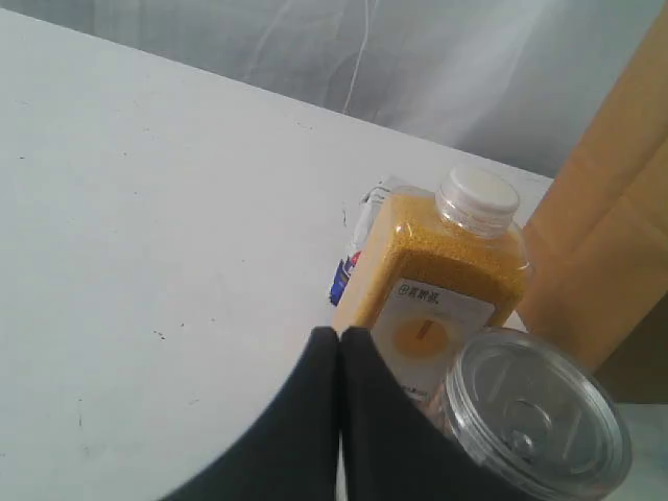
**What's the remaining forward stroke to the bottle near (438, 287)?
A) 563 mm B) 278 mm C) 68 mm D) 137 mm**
D)

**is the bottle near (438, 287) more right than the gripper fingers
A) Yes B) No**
A)

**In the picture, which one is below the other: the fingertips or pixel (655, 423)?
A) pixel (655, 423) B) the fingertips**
A)

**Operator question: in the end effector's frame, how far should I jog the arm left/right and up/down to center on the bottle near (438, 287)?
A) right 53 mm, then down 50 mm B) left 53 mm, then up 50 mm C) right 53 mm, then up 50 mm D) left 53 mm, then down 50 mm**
A)

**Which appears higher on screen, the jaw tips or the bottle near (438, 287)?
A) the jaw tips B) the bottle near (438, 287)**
B)

